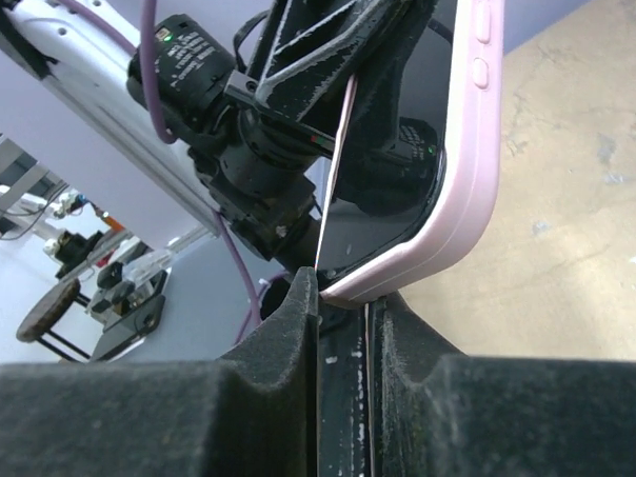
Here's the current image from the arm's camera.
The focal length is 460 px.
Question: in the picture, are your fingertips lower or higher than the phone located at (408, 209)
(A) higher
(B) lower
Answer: B

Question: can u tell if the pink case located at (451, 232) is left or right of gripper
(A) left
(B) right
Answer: B

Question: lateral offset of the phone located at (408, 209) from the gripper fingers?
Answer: 13 millimetres right

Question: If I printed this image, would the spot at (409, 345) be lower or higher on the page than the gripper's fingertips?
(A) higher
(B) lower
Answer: B

